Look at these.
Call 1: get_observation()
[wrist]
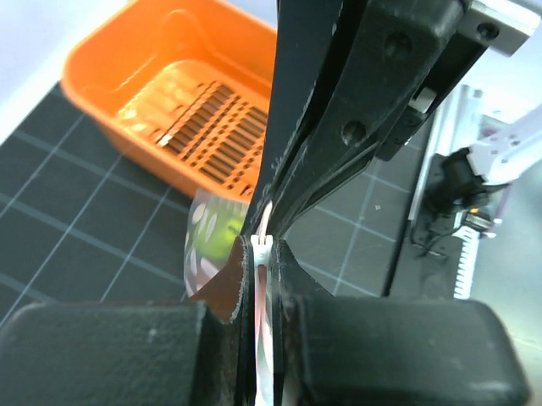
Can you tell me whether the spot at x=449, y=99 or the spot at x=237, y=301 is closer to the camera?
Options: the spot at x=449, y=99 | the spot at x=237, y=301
the spot at x=237, y=301
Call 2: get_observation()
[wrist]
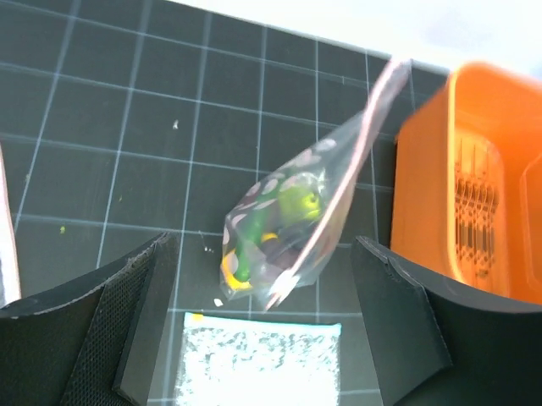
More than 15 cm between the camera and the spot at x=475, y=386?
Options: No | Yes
No
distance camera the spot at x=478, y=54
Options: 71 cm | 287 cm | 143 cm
71 cm
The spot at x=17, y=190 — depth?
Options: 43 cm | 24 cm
43 cm
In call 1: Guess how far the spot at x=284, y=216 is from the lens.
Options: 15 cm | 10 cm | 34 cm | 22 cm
15 cm
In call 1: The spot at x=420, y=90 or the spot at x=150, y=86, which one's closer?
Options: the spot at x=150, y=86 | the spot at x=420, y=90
the spot at x=420, y=90
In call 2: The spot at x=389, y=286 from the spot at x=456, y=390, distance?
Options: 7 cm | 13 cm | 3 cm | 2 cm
3 cm
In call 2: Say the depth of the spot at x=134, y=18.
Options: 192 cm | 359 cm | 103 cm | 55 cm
55 cm
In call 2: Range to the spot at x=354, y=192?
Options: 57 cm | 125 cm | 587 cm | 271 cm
57 cm
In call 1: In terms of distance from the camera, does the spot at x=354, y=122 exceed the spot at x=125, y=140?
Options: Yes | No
No
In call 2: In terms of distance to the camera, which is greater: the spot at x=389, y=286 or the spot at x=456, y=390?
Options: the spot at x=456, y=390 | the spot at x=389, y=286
the spot at x=389, y=286
